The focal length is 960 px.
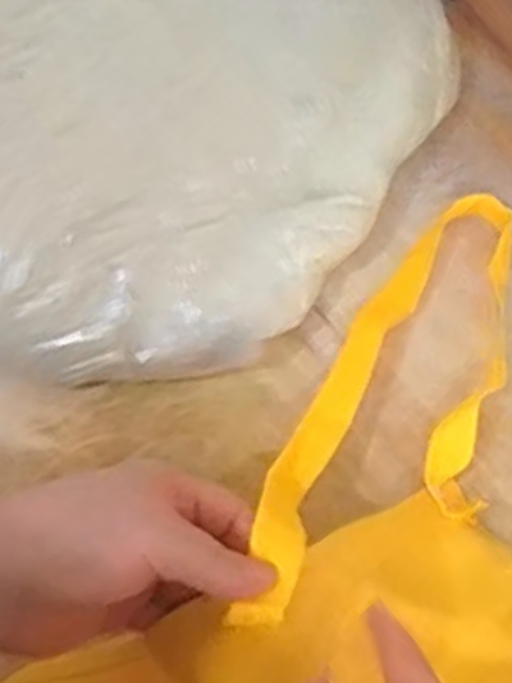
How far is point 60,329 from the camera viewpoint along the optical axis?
1.729 feet

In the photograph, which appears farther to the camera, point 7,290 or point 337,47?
point 337,47

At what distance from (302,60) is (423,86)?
7.9 centimetres

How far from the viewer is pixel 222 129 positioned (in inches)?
21.76

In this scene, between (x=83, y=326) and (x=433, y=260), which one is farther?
(x=433, y=260)

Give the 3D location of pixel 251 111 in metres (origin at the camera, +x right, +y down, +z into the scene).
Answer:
(-0.003, -0.136, 0.559)

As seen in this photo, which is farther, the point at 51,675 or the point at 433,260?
the point at 433,260

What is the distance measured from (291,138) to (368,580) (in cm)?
25.4

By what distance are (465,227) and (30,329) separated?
271 mm

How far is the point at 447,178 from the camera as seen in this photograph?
2.056 feet

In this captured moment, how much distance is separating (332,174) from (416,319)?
0.103 meters

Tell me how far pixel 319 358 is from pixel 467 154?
18.4cm

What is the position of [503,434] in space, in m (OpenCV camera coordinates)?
(0.146, 0.054, 0.561)

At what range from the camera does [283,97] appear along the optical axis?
0.565m

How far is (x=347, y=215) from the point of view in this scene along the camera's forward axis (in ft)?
1.853

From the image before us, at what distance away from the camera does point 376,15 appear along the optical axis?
58.8 cm

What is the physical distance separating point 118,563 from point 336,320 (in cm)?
23.5

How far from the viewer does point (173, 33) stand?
0.563m

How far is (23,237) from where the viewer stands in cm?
52.0

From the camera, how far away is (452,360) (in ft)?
1.899

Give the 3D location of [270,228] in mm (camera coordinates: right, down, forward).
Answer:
(9, -66, 551)
